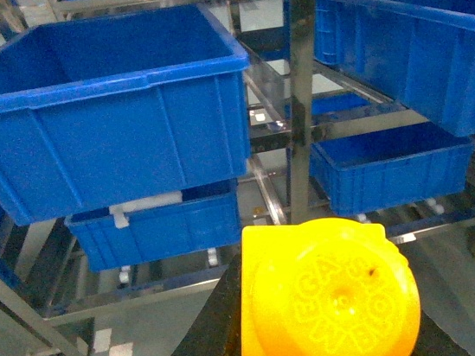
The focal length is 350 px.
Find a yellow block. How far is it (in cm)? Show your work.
Pixel: (330, 308)
Edge pixels: (241, 303), (420, 303)
Size in the image = 420 - 241 = 179 px
Physical size ≈ 3.5 cm
Depth = focal length · physical size / size in the image = 350 · 3.5 / 179 = 6.8 cm
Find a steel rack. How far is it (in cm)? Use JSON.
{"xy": [303, 105], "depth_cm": 61.7}
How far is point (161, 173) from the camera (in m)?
0.469
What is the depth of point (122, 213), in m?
0.857
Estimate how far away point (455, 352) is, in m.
0.066
